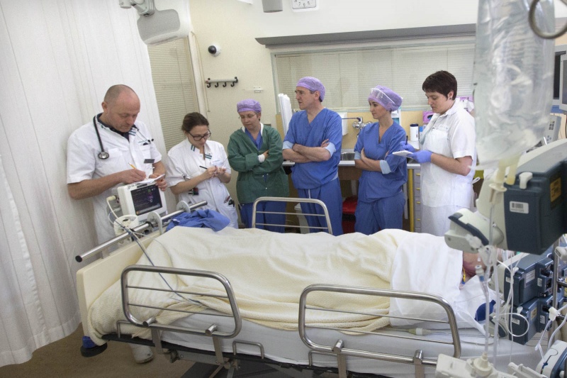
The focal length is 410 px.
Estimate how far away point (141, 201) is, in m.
2.258
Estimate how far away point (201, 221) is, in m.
2.449
